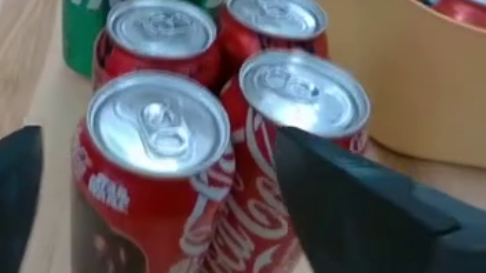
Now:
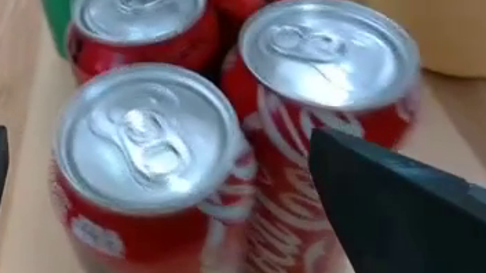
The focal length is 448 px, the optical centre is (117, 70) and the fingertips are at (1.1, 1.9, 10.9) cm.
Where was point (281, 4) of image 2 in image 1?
[275, 53]
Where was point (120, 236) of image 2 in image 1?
[129, 193]
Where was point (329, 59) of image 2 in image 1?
[305, 100]
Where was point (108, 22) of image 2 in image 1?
[134, 36]
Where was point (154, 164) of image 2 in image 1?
[163, 144]
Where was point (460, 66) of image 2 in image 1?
[406, 144]
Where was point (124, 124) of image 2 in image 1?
[143, 112]
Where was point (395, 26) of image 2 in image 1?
[358, 87]
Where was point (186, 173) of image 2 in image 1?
[186, 156]
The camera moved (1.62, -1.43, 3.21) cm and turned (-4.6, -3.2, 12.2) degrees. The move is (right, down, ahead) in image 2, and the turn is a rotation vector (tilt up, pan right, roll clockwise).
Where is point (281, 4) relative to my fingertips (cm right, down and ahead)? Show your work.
Same point in image 1: (275, 53)
Lens distortion: small
Corrected for the turn = (275, 53) rotated by (4.6, 3.2, -12.2) degrees = (294, -21)
Parallax in y = -21 - 4 = -25 px
Pixels from centre = -21 - 70 = -91 px
Depth = (focal length * move down - pixels from centre * move ahead) / parallax = (448 * (-1.43) - (-91) * 3.21) / (-25) = (-640.64 - (-292.11)) / (-25) = -348.53 / (-25) = 13.9 cm
Right of the camera = (x - centre x) * depth / focal length = (281 - 117) * 13.9 / 448 = 5.1 cm
Down from the camera = (y - centre y) * depth / focal length = (4 - 70) * 13.9 / 448 = -2.0 cm
From the fingertips = (right, down, depth) - fingertips = (5.1, -2.0, 13.9) - (1.1, 1.9, 10.9) = (4.0, -3.9, 3.0) cm
Between the fingers? no
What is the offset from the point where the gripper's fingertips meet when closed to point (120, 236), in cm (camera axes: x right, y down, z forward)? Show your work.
Same point in image 1: (129, 193)
Lens distortion: small
Corrected for the turn = (129, 193) rotated by (4.6, 3.2, -12.2) degrees = (175, 148)
Parallax in y = 148 - 236 = -88 px
Pixels from centre = 148 - 70 = 78 px
Depth = (focal length * move down - pixels from centre * move ahead) / parallax = (448 * (-1.43) - 78 * 3.21) / (-88) = (-640.64 - 250.38) / (-88) = -891.02 / (-88) = 10.1 cm
Right of the camera = (x - centre x) * depth / focal length = (120 - 117) * 10.1 / 448 = 0.1 cm
Down from the camera = (y - centre y) * depth / focal length = (236 - 70) * 10.1 / 448 = 3.7 cm
From the fingertips = (right, down, depth) - fingertips = (0.1, 3.7, 10.1) - (1.1, 1.9, 10.9) = (-1.0, 1.8, -0.8) cm
Between the fingers? maybe
